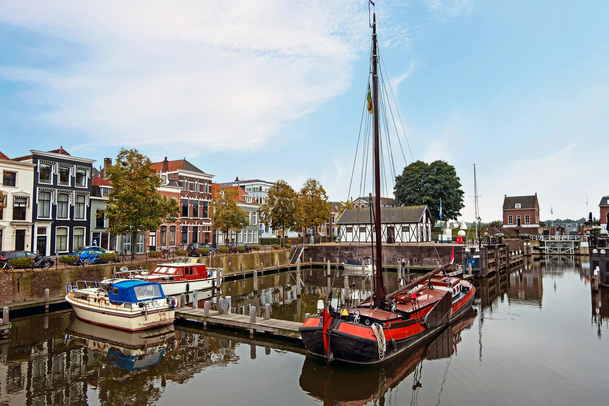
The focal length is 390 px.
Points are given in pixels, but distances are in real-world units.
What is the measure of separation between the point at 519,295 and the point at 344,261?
23.4 metres

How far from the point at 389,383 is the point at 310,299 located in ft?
52.8

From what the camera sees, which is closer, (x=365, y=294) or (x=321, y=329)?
(x=321, y=329)

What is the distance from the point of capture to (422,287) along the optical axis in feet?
79.9

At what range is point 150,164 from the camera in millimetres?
35343

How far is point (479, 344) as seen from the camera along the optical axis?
18.7 m

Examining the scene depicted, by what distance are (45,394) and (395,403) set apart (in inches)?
451

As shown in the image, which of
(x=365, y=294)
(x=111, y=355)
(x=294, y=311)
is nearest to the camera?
(x=111, y=355)

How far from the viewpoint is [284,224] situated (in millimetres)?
55220

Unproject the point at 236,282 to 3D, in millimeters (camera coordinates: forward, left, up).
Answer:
(38101, 6654, -7840)

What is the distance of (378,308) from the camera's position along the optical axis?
1789cm

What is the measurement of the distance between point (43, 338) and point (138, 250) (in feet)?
87.0

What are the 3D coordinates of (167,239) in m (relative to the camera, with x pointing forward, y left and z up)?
(47.50, 16.84, -4.51)

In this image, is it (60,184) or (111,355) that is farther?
(60,184)

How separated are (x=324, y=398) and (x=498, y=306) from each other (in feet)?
66.4

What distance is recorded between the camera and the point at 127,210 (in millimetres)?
33261

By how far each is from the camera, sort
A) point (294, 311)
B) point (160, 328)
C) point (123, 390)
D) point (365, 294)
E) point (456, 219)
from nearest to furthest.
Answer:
1. point (123, 390)
2. point (160, 328)
3. point (294, 311)
4. point (365, 294)
5. point (456, 219)

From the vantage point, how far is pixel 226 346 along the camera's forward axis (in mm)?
17923

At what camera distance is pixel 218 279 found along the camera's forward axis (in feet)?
106

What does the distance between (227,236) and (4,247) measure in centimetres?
2605

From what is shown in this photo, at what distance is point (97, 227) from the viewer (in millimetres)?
40714

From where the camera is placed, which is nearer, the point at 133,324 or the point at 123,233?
the point at 133,324

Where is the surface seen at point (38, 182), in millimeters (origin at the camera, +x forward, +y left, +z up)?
(35366, 24266, 1885)
